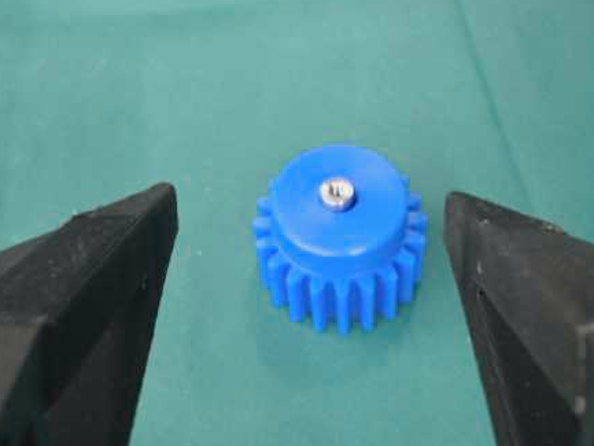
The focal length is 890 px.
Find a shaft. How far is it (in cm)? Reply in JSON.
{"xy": [336, 195], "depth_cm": 32.4}
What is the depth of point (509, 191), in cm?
37.4
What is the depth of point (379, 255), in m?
0.315
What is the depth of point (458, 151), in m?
0.388
